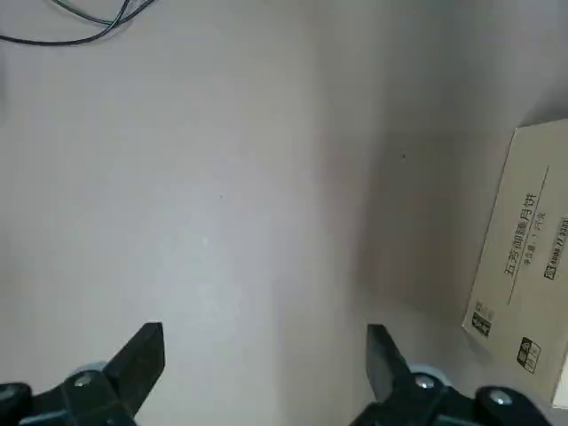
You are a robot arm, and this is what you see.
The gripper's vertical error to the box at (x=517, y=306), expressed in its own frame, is 4.2 in down.
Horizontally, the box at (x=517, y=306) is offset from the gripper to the right.
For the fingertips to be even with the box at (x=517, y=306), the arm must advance 11.6 in.
